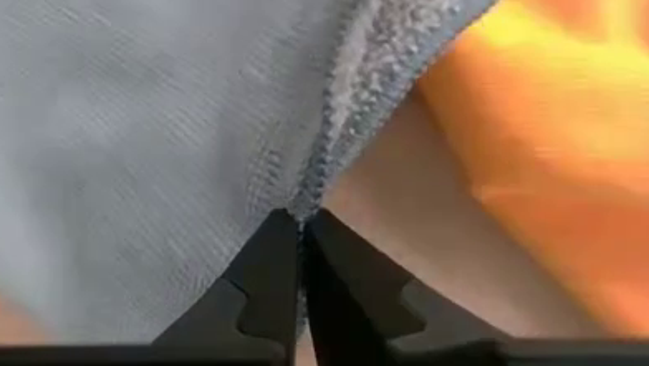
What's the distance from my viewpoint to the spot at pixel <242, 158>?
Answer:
16 cm
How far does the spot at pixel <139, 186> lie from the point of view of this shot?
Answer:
17 cm
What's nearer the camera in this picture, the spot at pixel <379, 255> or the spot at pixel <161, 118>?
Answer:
The spot at pixel <379, 255>
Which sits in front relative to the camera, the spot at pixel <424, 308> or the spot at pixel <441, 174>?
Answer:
The spot at pixel <424, 308>
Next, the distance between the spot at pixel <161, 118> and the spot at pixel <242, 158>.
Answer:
3 cm
